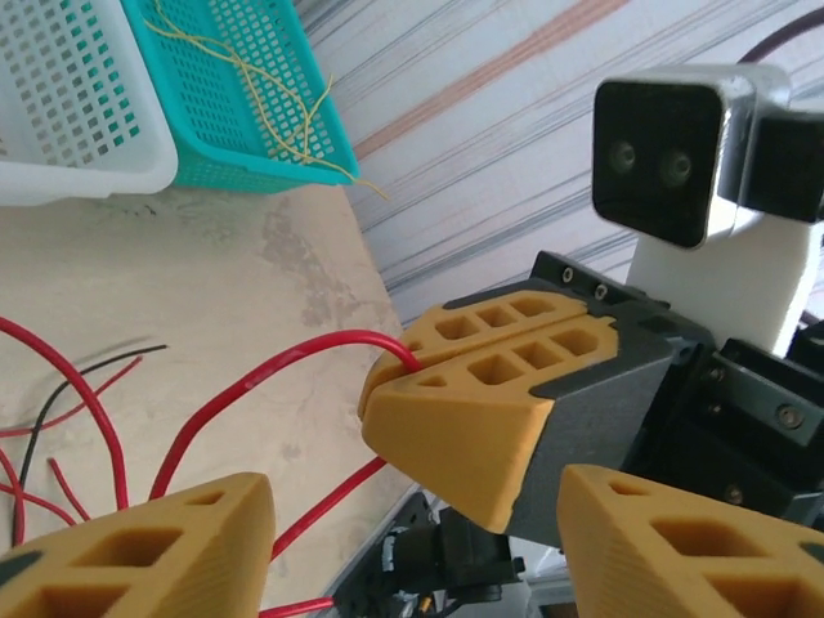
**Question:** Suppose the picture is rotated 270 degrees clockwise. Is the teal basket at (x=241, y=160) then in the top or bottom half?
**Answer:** Bottom.

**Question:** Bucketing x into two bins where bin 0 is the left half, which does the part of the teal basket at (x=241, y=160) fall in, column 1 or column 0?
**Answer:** Column 0.

